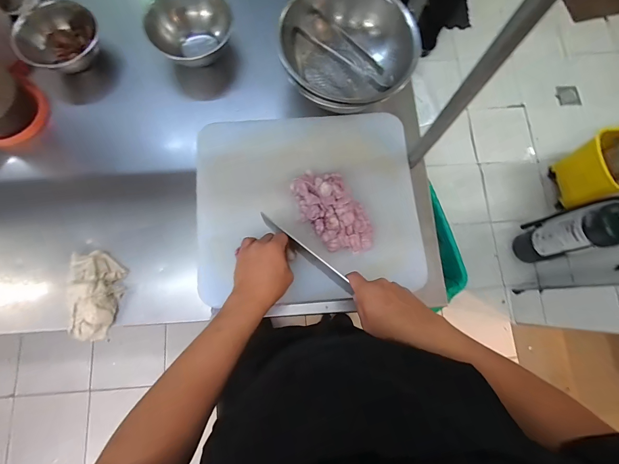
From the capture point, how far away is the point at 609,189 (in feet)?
3.84

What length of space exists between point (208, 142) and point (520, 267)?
1.42m

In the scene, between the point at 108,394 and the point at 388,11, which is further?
the point at 108,394

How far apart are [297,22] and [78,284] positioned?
0.59 m

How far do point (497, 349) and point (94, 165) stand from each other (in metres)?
1.54

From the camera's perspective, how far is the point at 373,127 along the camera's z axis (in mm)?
565

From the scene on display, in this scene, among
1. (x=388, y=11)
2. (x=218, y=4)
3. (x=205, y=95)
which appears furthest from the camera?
(x=205, y=95)

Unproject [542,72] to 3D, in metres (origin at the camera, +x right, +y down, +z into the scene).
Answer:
(1.211, -0.834, 1.643)

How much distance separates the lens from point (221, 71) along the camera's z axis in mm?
676

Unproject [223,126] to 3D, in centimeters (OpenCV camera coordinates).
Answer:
(-15.1, -18.5, 54.1)

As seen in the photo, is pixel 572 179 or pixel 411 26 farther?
pixel 572 179

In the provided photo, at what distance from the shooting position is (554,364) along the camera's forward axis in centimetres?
132.2

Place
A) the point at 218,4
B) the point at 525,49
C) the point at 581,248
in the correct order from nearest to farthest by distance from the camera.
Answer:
the point at 218,4 → the point at 581,248 → the point at 525,49

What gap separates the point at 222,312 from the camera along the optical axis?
405mm

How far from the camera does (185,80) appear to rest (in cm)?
64.9

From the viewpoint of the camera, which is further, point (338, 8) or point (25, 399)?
point (25, 399)

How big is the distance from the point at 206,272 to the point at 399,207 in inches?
14.02

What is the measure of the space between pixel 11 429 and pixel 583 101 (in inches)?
116.69

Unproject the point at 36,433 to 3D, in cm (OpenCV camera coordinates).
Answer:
(-110.3, 81.5, 123.5)

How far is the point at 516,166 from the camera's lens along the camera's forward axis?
147.2 cm

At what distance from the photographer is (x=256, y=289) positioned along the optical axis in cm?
41.1

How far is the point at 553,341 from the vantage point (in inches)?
52.02

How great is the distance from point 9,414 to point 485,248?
2115 millimetres
